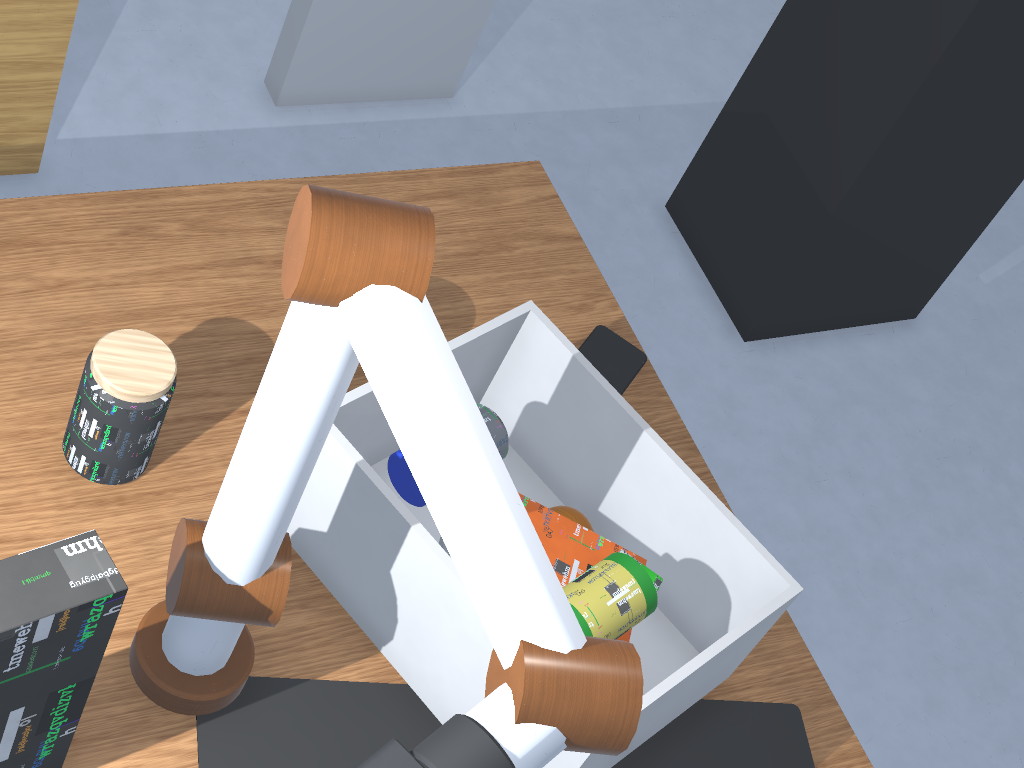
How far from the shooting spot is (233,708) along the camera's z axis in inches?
67.86

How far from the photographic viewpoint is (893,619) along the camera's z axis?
128.40 inches

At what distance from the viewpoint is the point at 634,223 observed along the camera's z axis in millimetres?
3666

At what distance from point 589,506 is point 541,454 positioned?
2.99 inches

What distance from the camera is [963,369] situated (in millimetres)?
3738

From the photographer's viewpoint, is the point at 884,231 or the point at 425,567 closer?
the point at 425,567

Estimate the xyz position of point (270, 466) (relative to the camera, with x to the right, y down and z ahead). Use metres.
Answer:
(-0.187, 0.064, 1.477)

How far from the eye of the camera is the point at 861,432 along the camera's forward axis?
3.524m

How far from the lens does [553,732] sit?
1329mm

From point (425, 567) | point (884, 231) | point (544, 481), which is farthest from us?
point (884, 231)

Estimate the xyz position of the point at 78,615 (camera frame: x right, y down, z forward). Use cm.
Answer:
(-32.1, 17.1, 141.0)

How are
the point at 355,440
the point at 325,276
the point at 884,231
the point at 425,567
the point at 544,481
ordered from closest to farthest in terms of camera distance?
the point at 325,276 < the point at 425,567 < the point at 355,440 < the point at 544,481 < the point at 884,231

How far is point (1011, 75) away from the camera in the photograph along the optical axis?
317.2 cm

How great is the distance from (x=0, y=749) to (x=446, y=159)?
220.6 cm

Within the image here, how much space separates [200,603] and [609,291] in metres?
0.811

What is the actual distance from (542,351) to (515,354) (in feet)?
0.136

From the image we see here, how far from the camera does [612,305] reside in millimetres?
2230

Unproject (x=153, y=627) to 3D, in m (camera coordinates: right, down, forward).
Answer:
(-0.321, 0.218, 1.706)

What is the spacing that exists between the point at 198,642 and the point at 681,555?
51.4cm

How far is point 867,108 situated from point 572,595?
168.7 centimetres

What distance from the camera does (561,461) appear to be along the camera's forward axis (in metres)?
1.983

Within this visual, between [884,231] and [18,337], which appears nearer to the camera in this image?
[18,337]

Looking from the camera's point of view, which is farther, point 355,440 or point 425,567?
point 355,440
